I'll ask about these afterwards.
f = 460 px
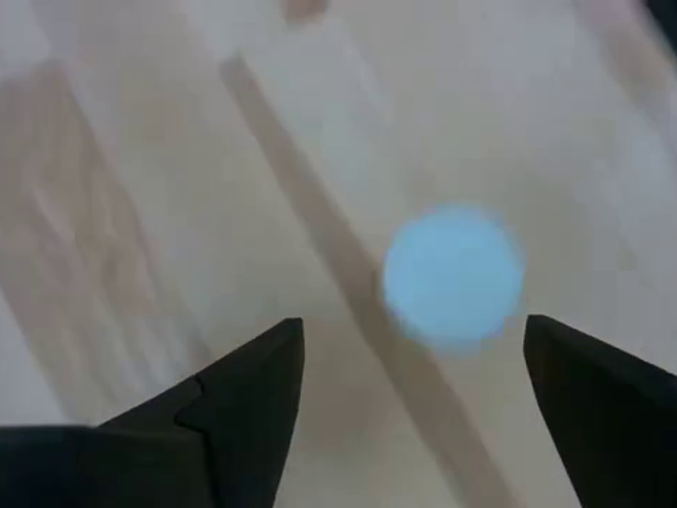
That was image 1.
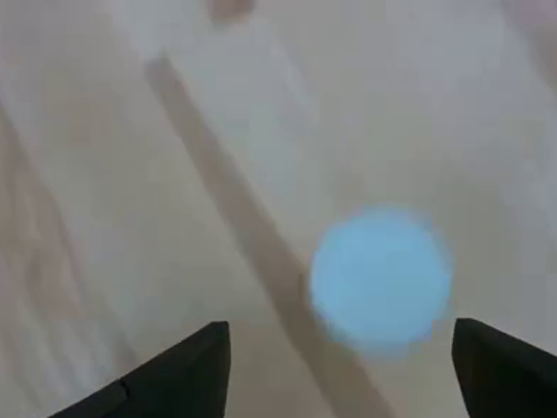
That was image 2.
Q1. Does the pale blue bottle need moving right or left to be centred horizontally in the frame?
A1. Left

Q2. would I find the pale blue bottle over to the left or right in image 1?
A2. Right

